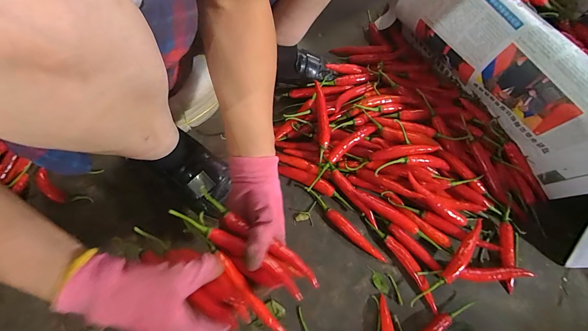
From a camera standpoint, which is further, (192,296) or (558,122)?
(558,122)

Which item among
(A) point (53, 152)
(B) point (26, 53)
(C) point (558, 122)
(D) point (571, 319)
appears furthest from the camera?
(D) point (571, 319)

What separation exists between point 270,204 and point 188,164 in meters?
0.18

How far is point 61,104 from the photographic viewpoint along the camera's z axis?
19.0cm

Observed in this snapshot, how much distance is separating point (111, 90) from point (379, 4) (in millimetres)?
721

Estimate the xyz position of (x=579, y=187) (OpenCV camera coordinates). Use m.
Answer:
(0.442, 0.034, 0.466)

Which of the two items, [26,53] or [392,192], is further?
[392,192]

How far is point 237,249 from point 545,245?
1.736 ft

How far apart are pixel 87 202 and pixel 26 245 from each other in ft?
0.97

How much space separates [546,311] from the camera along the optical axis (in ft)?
1.56

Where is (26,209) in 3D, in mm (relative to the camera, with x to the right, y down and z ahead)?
(-237, 39, 266)

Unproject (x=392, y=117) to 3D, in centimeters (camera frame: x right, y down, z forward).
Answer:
(17.2, -8.3, 52.3)

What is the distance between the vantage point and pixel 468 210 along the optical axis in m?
0.52

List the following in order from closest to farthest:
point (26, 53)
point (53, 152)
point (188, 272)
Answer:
point (26, 53), point (188, 272), point (53, 152)

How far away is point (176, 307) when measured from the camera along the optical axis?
27.5 centimetres

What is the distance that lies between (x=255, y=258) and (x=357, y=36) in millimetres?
590

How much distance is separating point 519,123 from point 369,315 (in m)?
0.40

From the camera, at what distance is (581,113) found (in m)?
0.39

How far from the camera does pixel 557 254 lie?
50.8 cm

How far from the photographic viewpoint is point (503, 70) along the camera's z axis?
17.97 inches

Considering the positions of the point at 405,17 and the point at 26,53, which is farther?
the point at 405,17

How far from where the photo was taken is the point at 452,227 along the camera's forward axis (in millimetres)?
495

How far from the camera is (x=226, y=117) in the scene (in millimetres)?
361
